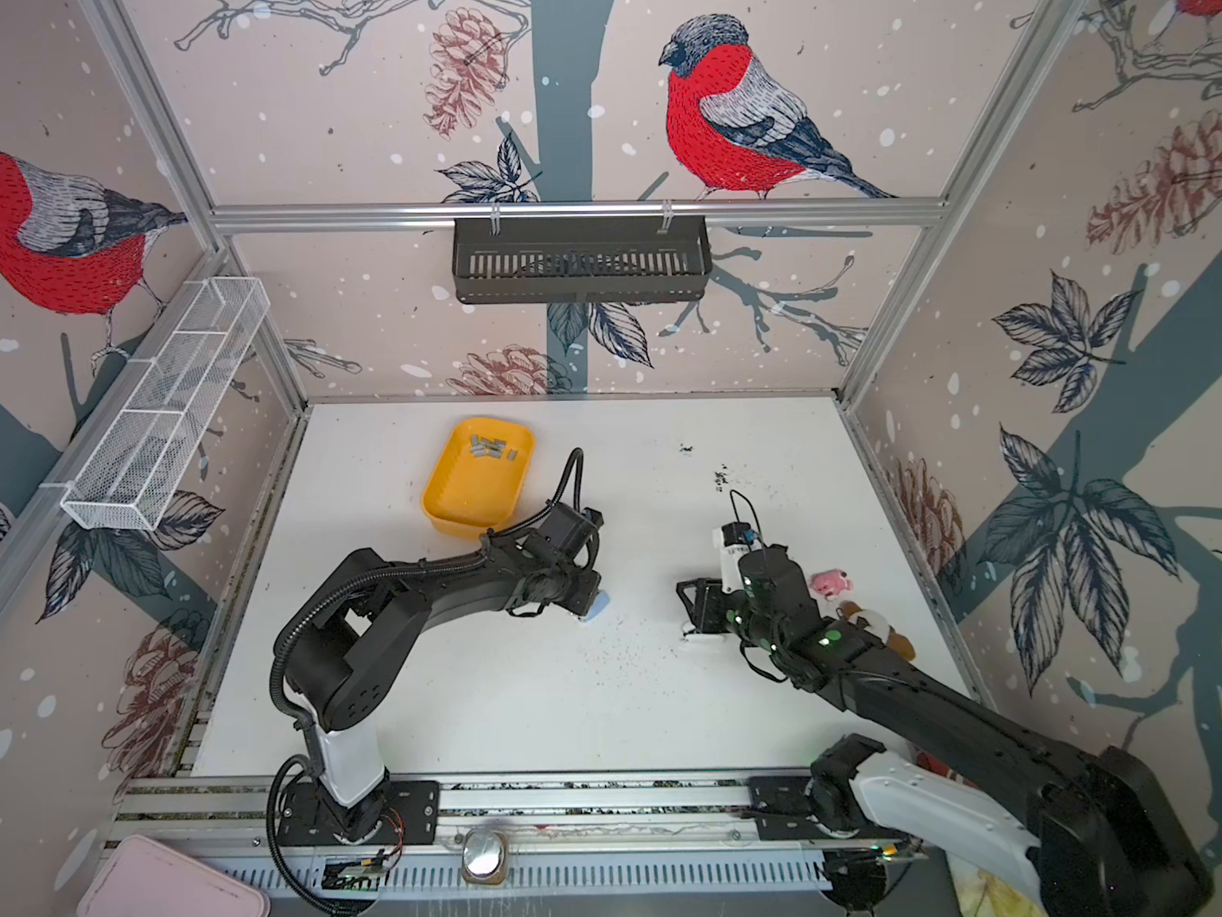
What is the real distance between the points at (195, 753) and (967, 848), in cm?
91.6
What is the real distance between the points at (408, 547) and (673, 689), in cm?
49.2
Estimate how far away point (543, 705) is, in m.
0.840
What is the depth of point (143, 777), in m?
0.803
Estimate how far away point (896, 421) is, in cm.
111.1
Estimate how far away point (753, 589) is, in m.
0.667
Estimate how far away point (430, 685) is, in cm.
85.9
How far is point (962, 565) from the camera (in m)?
0.933
